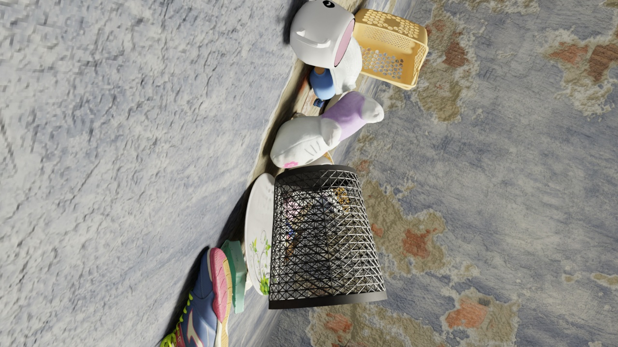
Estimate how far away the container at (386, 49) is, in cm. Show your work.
Endpoints: (353, 32), (425, 58)
Real span ≈ 17.1 cm
Span in pixels = √((425 − 353)² + (58 − 32)²) = 77 px
Focal length ≈ 440 px
Depth = focal length × real span / span in pixels = 440 × 17.1 / 77 = 97.7 cm
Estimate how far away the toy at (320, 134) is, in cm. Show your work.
Endpoints: (271, 160), (373, 99)
Real span ≈ 21.3 cm
Span in pixels = √((373 − 271)² + (160 − 99)²) = 119 px
Depth = focal length × real span / span in pixels = 440 × 21.3 / 119 = 78.8 cm
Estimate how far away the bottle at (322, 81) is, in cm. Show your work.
Endpoints: (322, 68), (322, 100)
Real span ≈ 6.1 cm
Span in pixels = 100 − 68 = 32 px
Depth = focal length × real span / span in pixels = 440 × 6.1 / 32 = 83.9 cm
